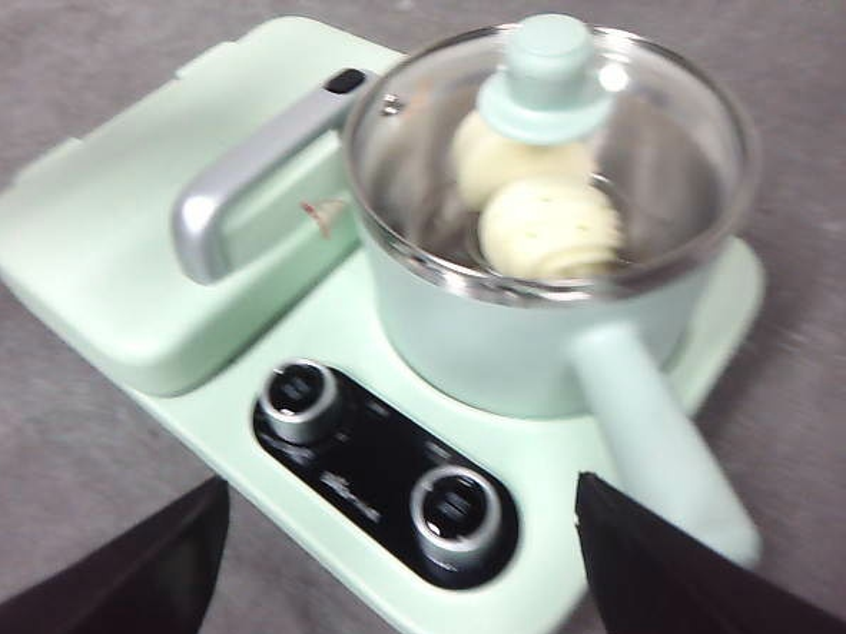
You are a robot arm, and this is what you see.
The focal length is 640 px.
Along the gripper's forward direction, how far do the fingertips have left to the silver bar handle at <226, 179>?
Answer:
Approx. 18.8 cm.
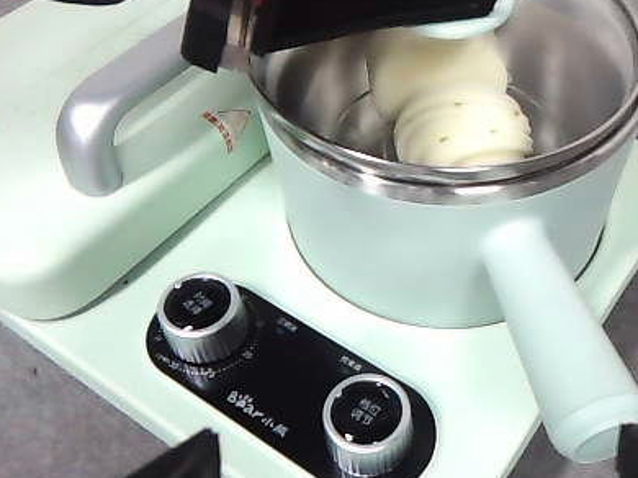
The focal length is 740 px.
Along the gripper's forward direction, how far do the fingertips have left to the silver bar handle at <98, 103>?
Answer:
Approx. 19.9 cm.
